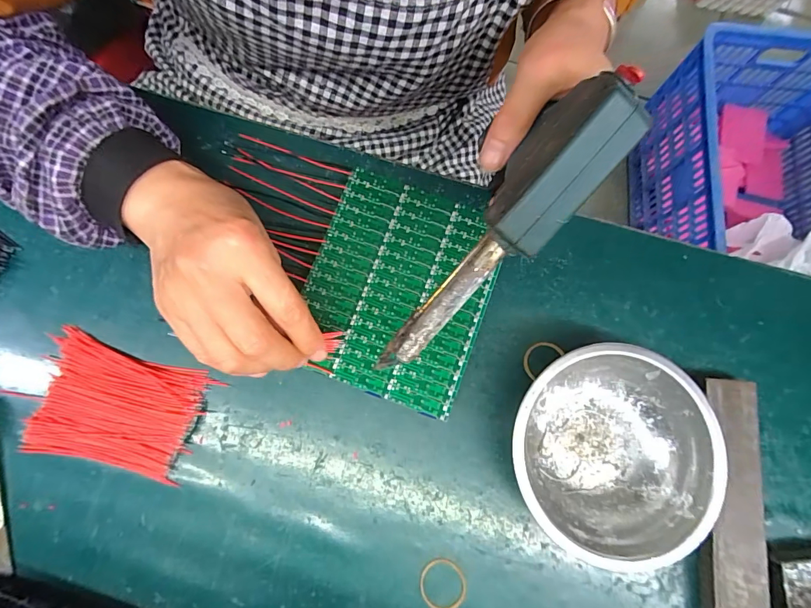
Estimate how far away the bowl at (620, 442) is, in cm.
27.2
